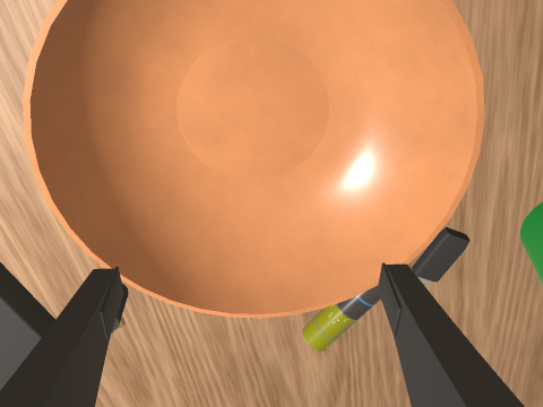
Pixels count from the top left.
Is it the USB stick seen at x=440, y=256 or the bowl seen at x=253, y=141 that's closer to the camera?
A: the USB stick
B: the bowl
B
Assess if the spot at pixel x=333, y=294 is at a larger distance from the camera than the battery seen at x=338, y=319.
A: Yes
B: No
B
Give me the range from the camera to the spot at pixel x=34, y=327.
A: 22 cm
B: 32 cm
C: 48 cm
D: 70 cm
B
